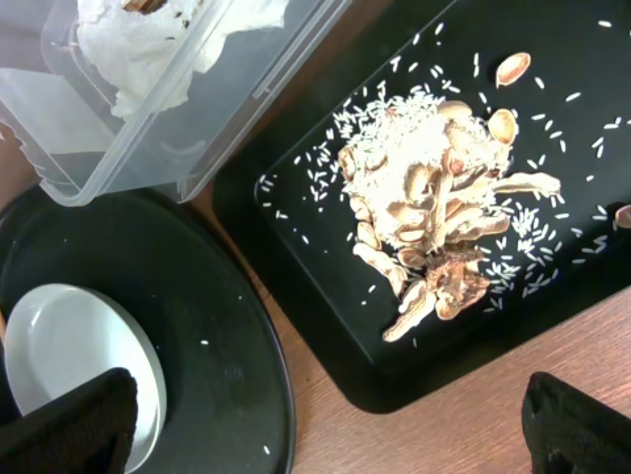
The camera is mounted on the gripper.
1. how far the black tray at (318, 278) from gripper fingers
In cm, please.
20.9 cm
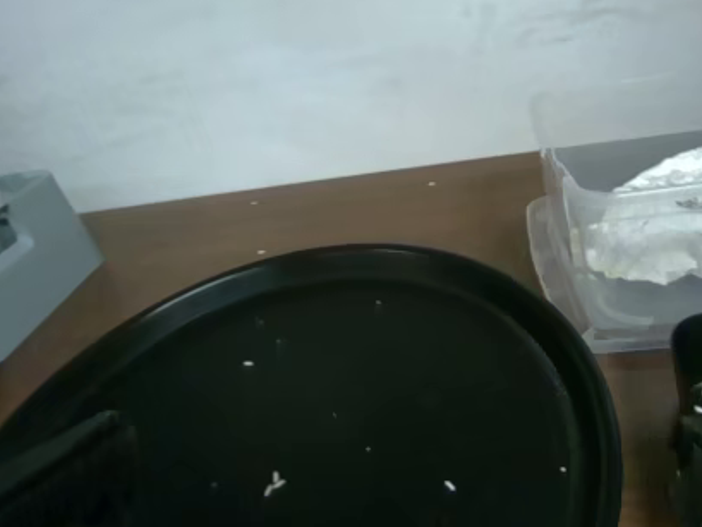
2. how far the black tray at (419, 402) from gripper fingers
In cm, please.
23.8 cm
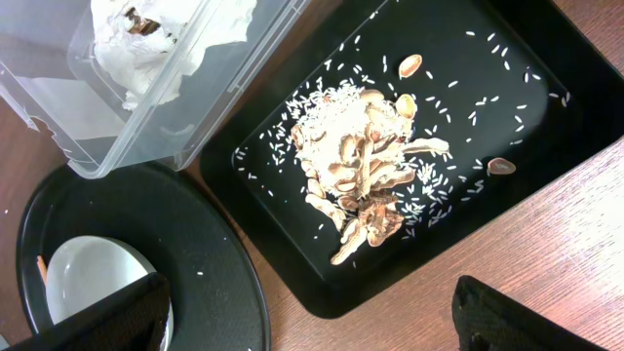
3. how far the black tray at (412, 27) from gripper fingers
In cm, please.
22.9 cm
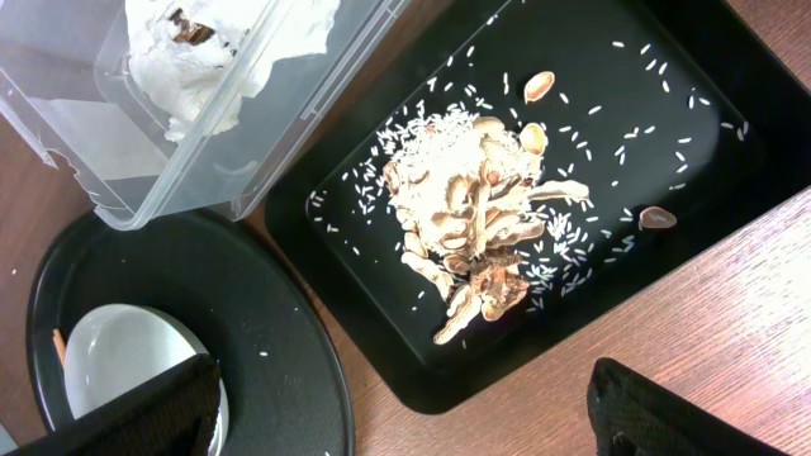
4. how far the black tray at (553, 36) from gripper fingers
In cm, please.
23.1 cm
